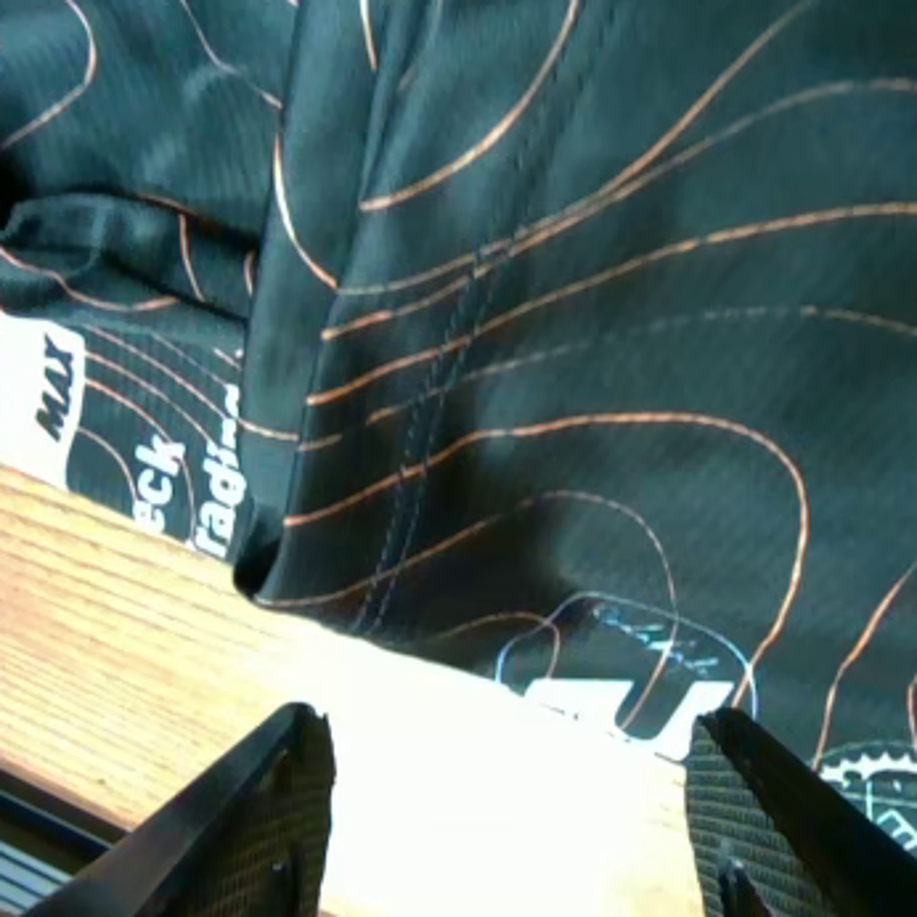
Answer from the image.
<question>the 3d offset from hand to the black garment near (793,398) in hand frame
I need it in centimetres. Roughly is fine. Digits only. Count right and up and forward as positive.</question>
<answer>4, 3, 4</answer>
